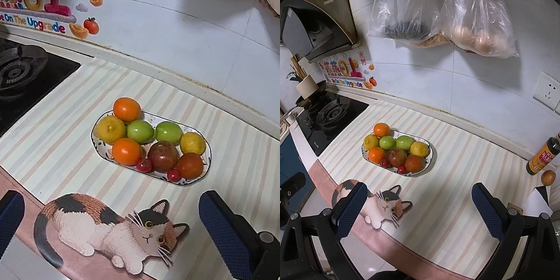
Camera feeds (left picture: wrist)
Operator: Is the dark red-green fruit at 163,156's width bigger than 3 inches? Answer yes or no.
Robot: no
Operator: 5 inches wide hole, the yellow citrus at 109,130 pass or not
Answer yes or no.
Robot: yes
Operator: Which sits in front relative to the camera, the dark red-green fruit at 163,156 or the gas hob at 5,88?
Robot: It looks like the dark red-green fruit is nearer.
